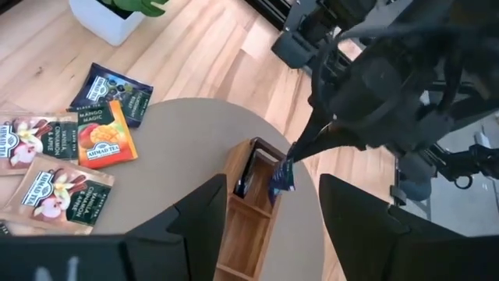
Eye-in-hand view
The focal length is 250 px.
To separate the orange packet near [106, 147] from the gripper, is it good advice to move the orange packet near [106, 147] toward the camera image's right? no
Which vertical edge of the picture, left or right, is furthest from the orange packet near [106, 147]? right
